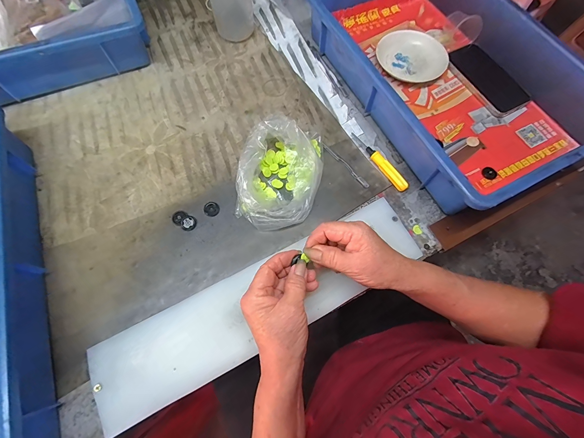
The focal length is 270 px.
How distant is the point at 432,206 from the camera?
0.383 m

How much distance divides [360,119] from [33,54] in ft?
1.519

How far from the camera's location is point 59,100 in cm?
42.4

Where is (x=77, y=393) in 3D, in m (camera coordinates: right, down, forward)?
(-0.229, 0.187, 0.293)

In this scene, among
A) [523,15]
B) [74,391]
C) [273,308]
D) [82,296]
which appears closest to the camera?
[273,308]

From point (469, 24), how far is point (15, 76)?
0.704 metres

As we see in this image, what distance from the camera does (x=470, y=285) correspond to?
291 mm

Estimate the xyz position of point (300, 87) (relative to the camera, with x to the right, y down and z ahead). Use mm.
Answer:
(14, -219, 454)

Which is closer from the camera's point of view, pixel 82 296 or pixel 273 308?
pixel 273 308

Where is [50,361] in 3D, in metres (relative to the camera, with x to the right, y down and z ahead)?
(-0.259, 0.152, 0.293)

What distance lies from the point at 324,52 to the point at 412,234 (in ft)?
1.127

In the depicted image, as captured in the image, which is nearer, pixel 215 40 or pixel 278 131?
pixel 278 131

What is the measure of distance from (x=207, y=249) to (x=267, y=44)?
14.85 inches

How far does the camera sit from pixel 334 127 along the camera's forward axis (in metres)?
0.426

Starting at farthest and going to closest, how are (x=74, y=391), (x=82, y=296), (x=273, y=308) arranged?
(x=82, y=296) > (x=74, y=391) > (x=273, y=308)

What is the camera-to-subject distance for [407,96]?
44.6cm

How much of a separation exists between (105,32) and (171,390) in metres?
0.466

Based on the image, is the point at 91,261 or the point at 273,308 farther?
the point at 91,261

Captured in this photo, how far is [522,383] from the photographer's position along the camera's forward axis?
0.198 m

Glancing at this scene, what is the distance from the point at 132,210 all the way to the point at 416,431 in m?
0.393

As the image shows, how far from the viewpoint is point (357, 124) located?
1.422ft

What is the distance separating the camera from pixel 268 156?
0.401 metres

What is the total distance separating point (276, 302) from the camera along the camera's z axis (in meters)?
0.260
